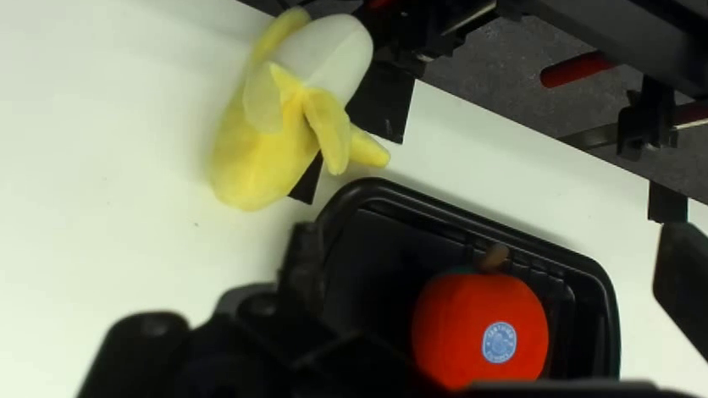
**Question:** From where this photo was taken, how far away is point <158, 149>?
A. 18.0 centimeters B. 33.8 centimeters
**Answer:** B. 33.8 centimeters

**Question:** Range to point <144, 31>?
A. 115.5 centimeters B. 33.8 centimeters C. 62.5 centimeters
**Answer:** B. 33.8 centimeters

**Question:** Now find how far point <590, 233> is from point <378, 44>.
A. 6.4 centimeters B. 3.4 centimeters C. 11.9 centimeters D. 22.3 centimeters
**Answer:** D. 22.3 centimeters

